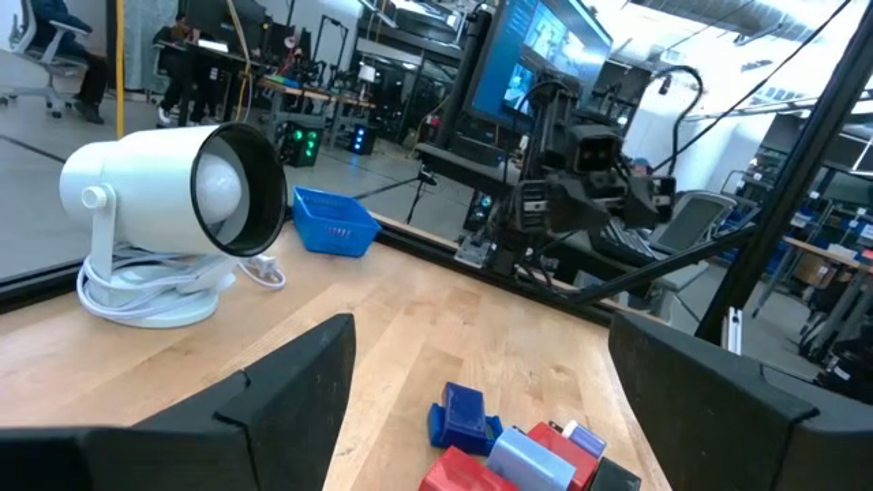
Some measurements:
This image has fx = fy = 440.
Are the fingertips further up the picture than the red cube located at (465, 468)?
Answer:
Yes
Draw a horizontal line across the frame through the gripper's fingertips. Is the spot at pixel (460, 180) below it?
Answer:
No
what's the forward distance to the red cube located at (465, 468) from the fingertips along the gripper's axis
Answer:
Approx. 13.4 centimeters
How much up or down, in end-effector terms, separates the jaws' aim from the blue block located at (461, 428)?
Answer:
18.6 centimeters down
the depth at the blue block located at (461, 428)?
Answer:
Approx. 33.5 centimeters
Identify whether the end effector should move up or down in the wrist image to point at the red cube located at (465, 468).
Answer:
Down
